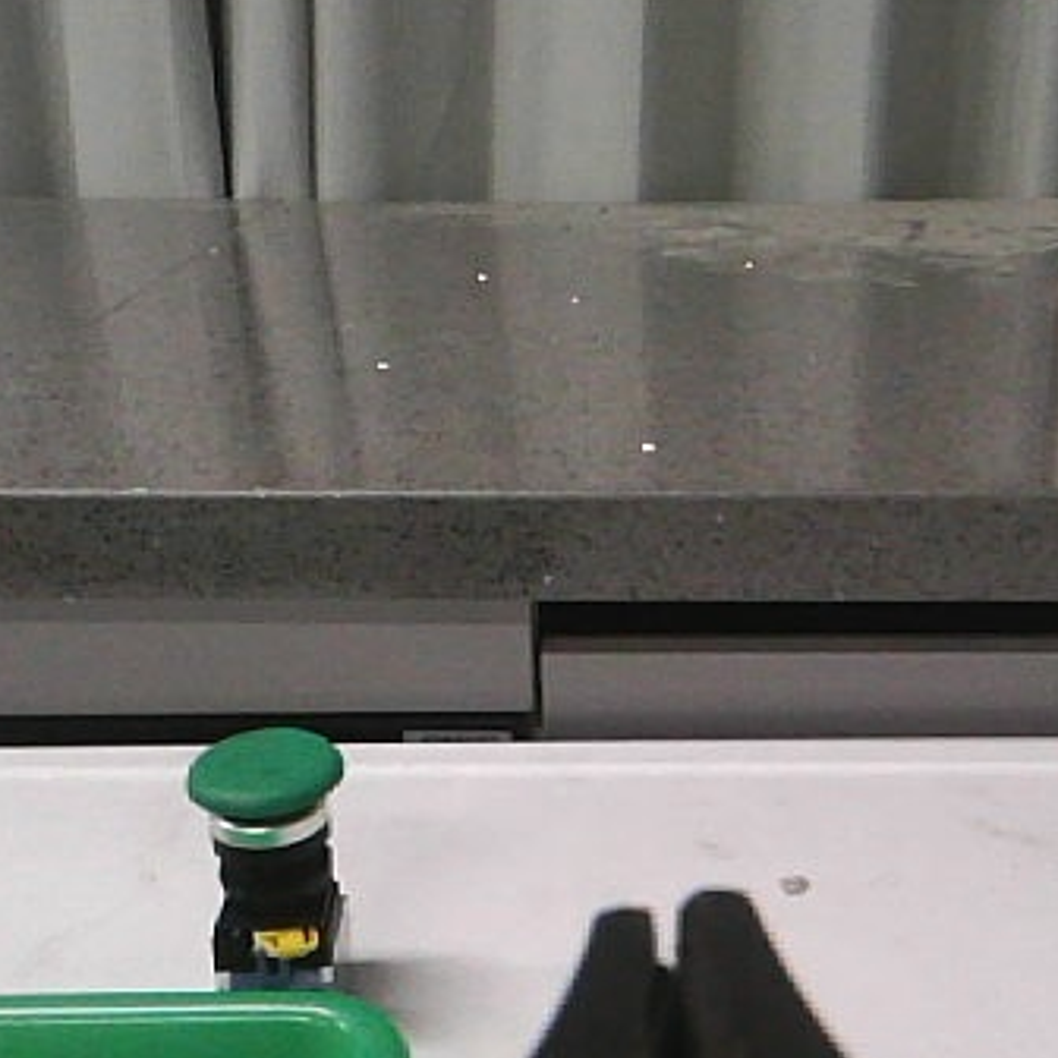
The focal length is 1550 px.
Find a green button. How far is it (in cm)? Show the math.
Position in the image: (266, 773)
Endpoints: (190, 774), (341, 774)
Apparent size = 341 - 190 = 151 px
Real size ≈ 3.7 cm
Depth = focal length × real size / apparent size = 1550 × 3.7 / 151 = 38.0 cm
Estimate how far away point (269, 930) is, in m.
0.40
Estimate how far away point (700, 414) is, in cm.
60.8
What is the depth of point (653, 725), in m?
0.57
